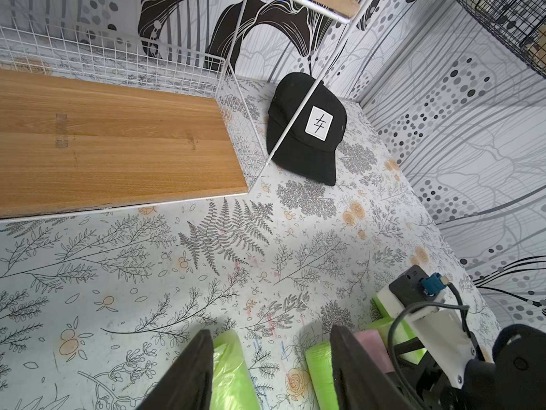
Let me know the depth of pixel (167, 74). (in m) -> Close to 0.428 m.
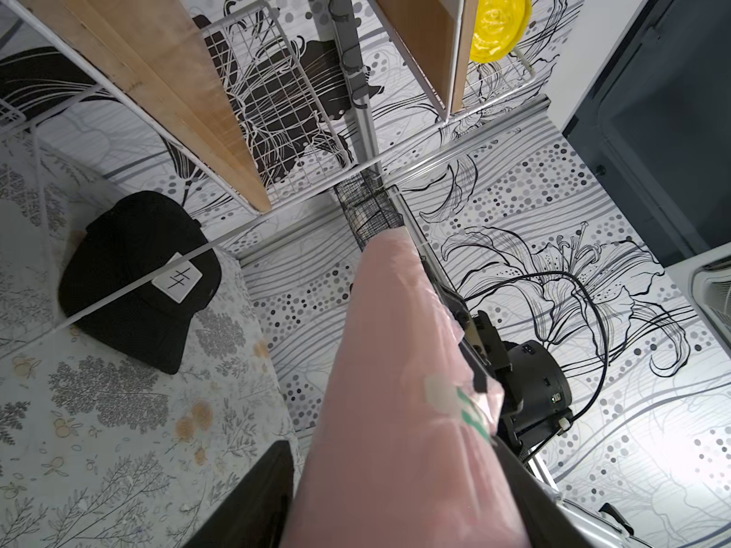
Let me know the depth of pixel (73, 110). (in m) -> Close to 0.417 m.
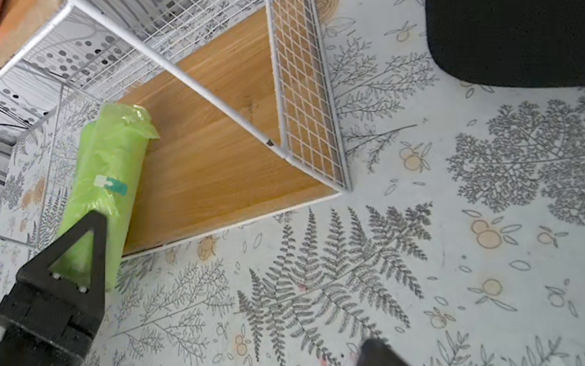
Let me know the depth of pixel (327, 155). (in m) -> Close to 0.357 m.
